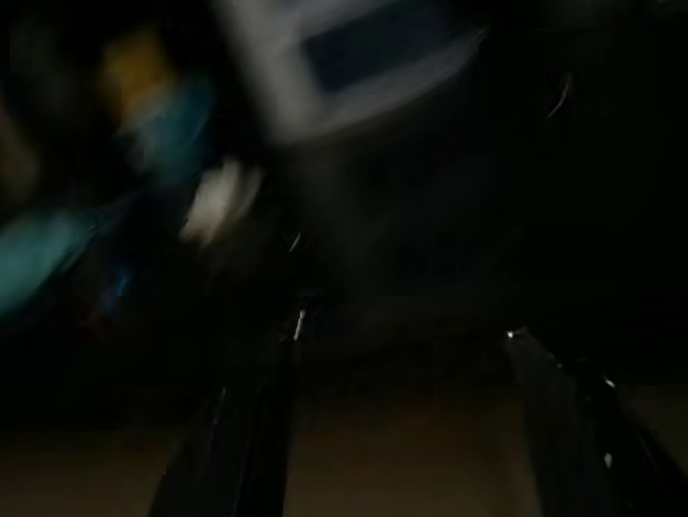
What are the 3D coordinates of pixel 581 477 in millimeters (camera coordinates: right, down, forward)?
(33, 30, 77)

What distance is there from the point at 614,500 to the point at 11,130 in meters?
0.984

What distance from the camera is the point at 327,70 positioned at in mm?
544

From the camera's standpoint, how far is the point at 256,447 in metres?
0.074

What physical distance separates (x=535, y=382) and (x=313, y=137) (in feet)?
1.655

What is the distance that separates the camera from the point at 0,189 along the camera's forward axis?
2.847 ft

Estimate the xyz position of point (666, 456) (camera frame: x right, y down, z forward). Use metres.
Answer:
(0.042, 0.026, 0.073)

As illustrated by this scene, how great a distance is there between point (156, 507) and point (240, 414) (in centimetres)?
1.6

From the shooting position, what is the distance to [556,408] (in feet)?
0.286

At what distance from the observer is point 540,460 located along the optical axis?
0.296 feet

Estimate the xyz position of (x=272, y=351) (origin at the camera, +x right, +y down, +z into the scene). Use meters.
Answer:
(-0.012, 0.015, 0.095)

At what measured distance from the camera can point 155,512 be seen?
68 millimetres

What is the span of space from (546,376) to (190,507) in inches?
2.25

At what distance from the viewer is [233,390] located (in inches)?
3.22

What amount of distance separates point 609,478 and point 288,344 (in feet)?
0.174

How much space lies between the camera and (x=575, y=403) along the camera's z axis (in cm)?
8.2

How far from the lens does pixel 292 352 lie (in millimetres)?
96
